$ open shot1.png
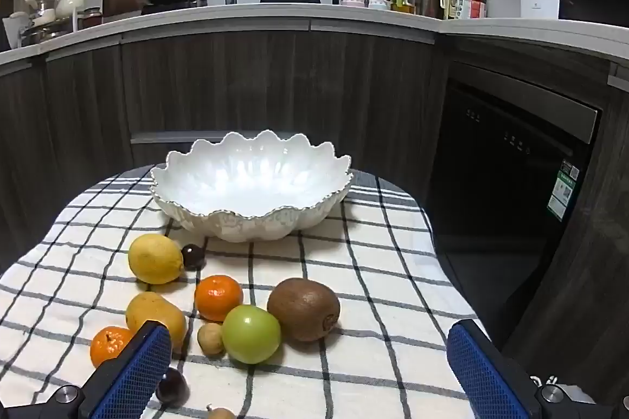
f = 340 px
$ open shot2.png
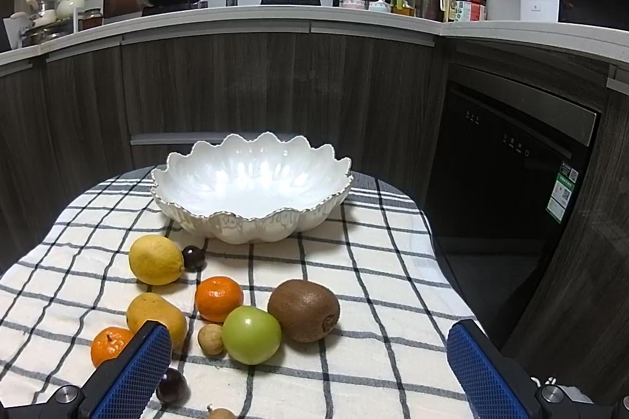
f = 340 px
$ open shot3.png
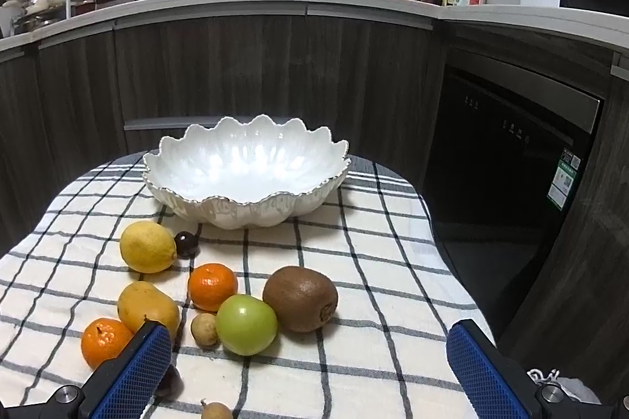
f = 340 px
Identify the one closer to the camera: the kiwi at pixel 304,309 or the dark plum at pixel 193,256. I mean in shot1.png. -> It looks like the kiwi is nearer.
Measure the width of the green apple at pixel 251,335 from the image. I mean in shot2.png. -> Approximately 4.9 cm.
